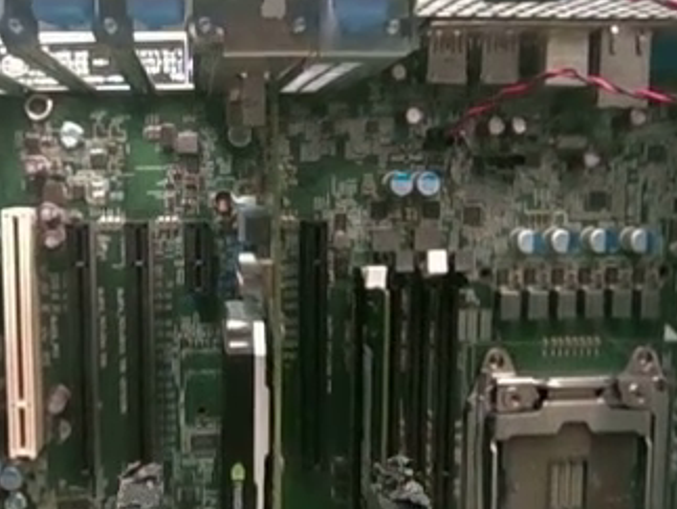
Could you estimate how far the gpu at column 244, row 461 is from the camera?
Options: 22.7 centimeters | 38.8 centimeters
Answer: 22.7 centimeters
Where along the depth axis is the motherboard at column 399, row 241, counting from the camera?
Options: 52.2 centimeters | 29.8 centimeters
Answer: 29.8 centimeters
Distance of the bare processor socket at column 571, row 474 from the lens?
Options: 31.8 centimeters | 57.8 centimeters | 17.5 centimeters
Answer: 31.8 centimeters
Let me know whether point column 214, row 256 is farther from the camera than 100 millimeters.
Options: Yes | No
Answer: Yes
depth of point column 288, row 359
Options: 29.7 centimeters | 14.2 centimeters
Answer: 29.7 centimeters
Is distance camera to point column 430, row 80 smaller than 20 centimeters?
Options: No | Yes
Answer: No
